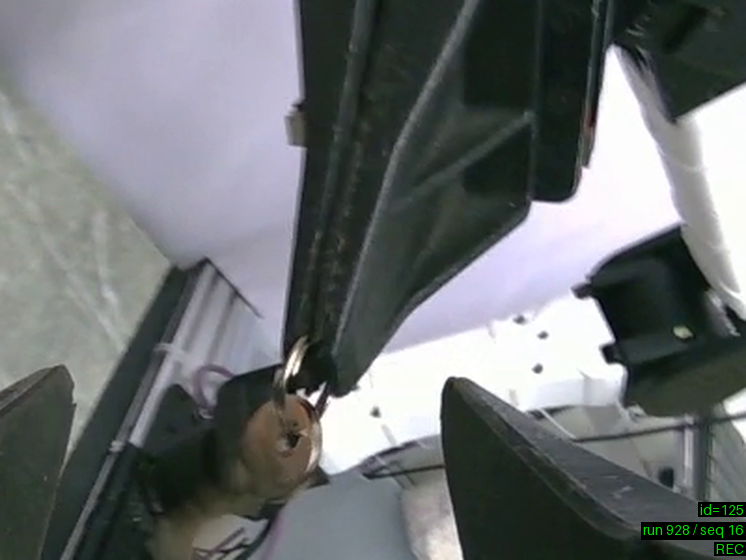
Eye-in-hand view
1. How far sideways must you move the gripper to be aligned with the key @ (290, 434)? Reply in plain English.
Laterally, the key @ (290, 434) lies away from the gripper tips by 0.7 cm to the right.
